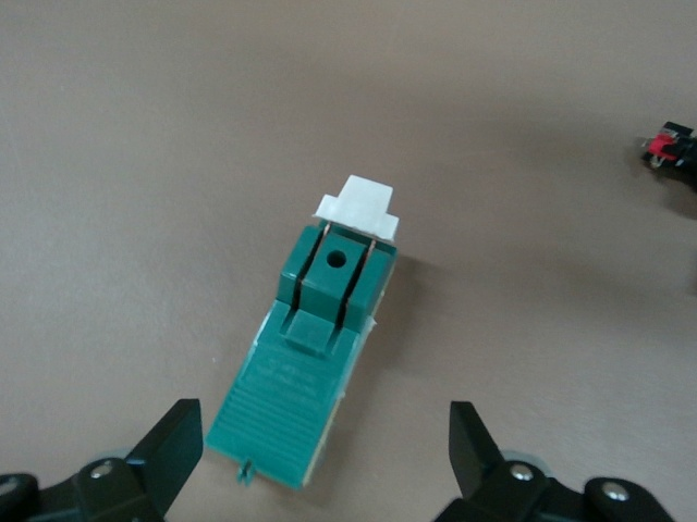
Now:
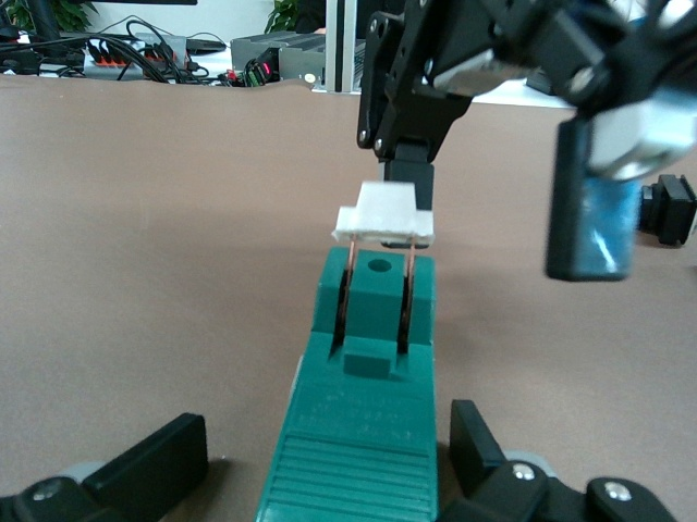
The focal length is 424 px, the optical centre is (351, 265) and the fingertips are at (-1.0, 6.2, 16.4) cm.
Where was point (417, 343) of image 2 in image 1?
[349, 328]
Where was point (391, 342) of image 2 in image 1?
[330, 322]
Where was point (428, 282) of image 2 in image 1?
[369, 285]
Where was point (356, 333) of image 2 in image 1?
[306, 309]
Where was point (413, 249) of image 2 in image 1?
[373, 243]
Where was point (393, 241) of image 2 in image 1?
[359, 233]
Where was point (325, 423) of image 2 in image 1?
[262, 382]
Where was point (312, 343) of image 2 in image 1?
[273, 310]
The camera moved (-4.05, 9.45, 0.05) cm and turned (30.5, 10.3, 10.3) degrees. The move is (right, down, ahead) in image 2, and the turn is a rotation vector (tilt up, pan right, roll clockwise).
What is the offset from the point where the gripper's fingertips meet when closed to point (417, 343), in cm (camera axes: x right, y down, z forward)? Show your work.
Match in image 1: (349, 328)
Lens distortion: small
Without the rotation = (349, 328) rotated by (-30.5, -10.3, -10.3) degrees = (299, 618)
Disparity in y = 618 − 343 = 275 px
Pixels from centre = 618 − 265 = 353 px
Depth = (focal length × move down − pixels from centre × move ahead) / disparity = (424 × 9.45 − 353 × 0.05) / 275 = (4006.8 − 17.65) / 275 = 3989.15 / 275 = 14.5 cm
Right of the camera = (x − centre x) × depth / focal length = (417 − 351) × 14.5 / 424 = 2.3 cm
Down from the camera = (y − centre y) × depth / focal length = (343 − 265) × 14.5 / 424 = 2.7 cm
From the fingertips = (right, down, depth) − fingertips = (2.3, 2.7, 14.5) − (-1.0, 6.2, 16.4) = (3.3, -3.5, -1.9) cm
Between the fingers? no
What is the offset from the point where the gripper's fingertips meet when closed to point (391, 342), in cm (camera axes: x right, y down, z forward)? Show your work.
Match in image 1: (330, 322)
Lens distortion: small
Without the rotation = (330, 322) rotated by (-30.5, -10.3, -10.3) degrees = (273, 616)
Disparity in y = 616 − 342 = 274 px
Pixels from centre = 616 − 265 = 351 px
Depth = (focal length × move down − pixels from centre × move ahead) / disparity = (424 × 9.45 − 351 × 0.05) / 274 = (4006.8 − 17.55) / 274 = 3989.25 / 274 = 14.6 cm
Right of the camera = (x − centre x) × depth / focal length = (391 − 351) × 14.6 / 424 = 1.4 cm
Down from the camera = (y − centre y) × depth / focal length = (342 − 265) × 14.6 / 424 = 2.7 cm
From the fingertips = (right, down, depth) − fingertips = (1.4, 2.7, 14.6) − (-1.0, 6.2, 16.4) = (2.4, -3.5, -1.8) cm
Between the fingers? no
